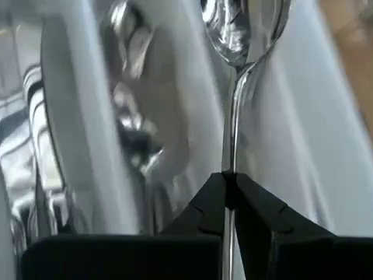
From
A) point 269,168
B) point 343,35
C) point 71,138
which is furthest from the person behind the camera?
point 343,35

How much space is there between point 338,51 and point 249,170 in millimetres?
233

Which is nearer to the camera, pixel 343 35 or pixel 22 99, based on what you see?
pixel 22 99

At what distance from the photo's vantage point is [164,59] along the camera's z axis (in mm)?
153

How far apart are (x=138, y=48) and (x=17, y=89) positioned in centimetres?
6.7

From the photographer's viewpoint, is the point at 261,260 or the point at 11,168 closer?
the point at 261,260

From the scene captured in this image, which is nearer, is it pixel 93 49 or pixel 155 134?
pixel 93 49

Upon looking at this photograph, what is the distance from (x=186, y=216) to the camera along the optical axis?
2.66 inches

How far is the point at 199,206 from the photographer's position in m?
0.073

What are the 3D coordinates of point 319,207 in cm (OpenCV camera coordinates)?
(11.6, 5.9, 21.3)

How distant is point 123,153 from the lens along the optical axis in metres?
0.145

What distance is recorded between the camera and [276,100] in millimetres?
186

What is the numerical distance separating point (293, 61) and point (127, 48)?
0.152 metres

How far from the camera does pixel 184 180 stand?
0.155 meters

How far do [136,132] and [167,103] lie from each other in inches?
1.02

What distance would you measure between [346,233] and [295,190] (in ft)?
0.241

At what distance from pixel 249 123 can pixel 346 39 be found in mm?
242

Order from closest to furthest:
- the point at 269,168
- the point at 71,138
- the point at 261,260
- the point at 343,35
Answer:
1. the point at 261,260
2. the point at 71,138
3. the point at 269,168
4. the point at 343,35

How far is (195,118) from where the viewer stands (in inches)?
6.15

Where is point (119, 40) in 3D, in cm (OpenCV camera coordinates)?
(-3.8, -5.7, 14.6)

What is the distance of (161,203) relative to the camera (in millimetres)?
147

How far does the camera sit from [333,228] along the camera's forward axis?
207 mm

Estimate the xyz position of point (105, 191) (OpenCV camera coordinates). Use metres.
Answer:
(-0.044, 0.028, 0.139)
